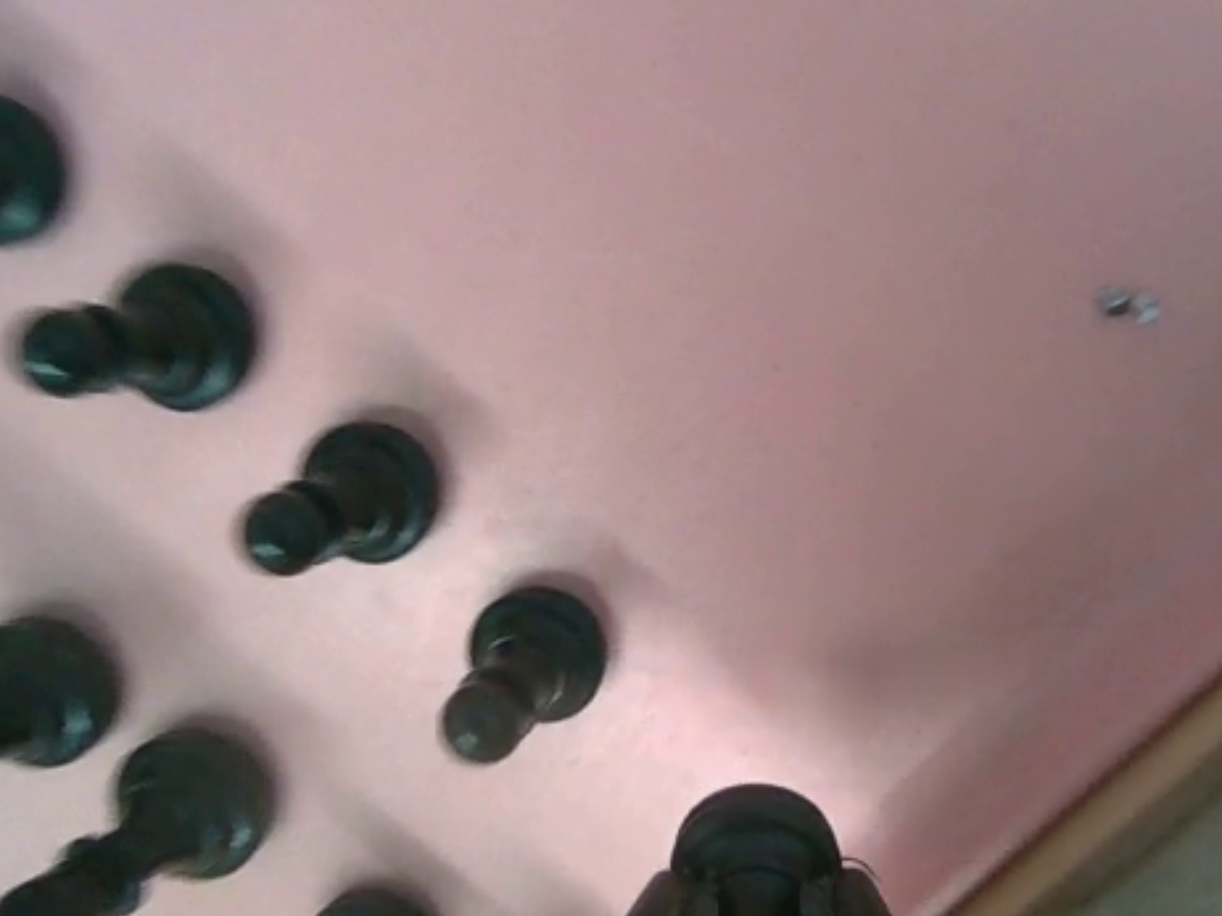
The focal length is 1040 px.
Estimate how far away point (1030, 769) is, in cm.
11.2
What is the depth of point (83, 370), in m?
0.093
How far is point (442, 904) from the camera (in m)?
0.132
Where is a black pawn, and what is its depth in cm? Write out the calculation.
Position in the image: (537, 642)
Edges: (470, 659), (586, 702)
Size in the image = √((586 − 470)² + (702 − 659)²) = 124 px
Real size ≈ 1.4 cm
Distance from the camera = focal length × real size / size in the image = 1040 × 1.4 / 124 = 11.7 cm
